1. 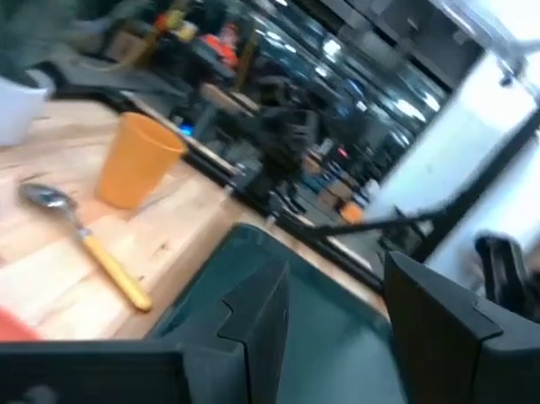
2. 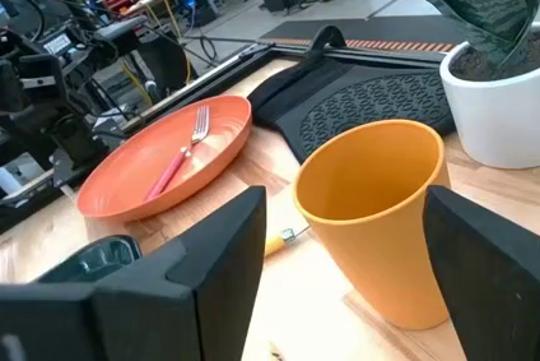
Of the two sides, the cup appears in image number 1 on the left.
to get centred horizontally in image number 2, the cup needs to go left.
